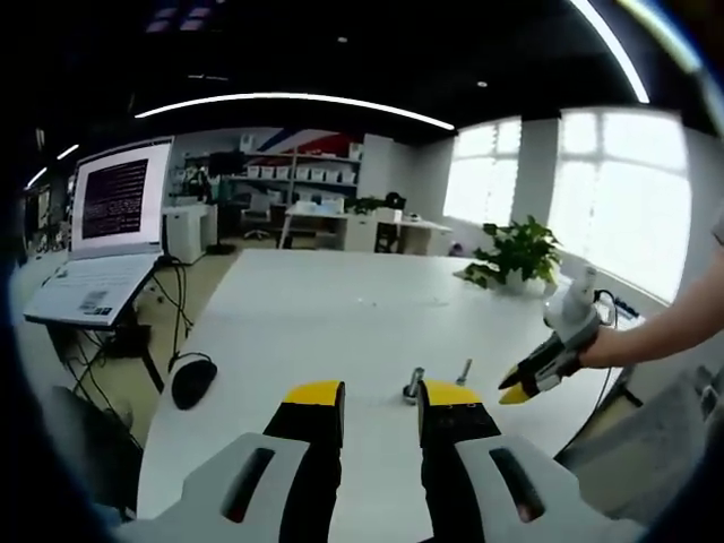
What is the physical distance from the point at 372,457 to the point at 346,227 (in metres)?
3.04

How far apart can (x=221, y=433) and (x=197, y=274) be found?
317.1 centimetres

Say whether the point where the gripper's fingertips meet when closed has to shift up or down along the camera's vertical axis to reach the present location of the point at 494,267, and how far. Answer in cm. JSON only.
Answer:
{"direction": "up", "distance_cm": 9.0}

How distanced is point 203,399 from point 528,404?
1.906 feet

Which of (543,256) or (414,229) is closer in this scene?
(543,256)

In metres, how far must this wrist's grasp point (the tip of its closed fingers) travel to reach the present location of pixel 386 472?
0.23

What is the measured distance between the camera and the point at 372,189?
5484 millimetres

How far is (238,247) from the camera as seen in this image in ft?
12.38

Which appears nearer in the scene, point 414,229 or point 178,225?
point 178,225

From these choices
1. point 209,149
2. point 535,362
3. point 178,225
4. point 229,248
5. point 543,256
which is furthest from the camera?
point 209,149

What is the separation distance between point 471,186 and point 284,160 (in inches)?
161.81

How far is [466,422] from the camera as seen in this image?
0.07 meters

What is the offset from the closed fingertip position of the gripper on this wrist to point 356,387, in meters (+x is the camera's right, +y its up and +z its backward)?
(-0.033, -0.140, -0.255)

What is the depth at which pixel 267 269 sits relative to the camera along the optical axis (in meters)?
0.84

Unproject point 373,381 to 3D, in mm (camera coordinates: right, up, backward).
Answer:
(-7, -189, -400)

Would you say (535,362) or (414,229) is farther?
(414,229)

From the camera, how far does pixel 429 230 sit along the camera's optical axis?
10.826 ft

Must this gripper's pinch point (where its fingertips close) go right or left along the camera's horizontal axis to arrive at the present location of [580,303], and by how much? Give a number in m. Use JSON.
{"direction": "right", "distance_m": 0.244}

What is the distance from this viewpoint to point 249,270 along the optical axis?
80.6 centimetres

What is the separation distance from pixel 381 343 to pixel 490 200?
3575 mm

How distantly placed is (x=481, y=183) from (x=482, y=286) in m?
3.25

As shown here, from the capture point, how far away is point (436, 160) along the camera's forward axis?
4790 mm

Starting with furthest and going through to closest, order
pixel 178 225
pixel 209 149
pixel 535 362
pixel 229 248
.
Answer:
pixel 209 149 → pixel 229 248 → pixel 178 225 → pixel 535 362

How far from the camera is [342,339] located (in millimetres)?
511

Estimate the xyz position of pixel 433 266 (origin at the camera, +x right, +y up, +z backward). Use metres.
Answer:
(0.293, 0.051, -1.226)

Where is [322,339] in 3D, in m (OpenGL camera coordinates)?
(-0.118, -0.138, -0.498)

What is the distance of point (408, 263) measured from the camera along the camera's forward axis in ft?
3.97
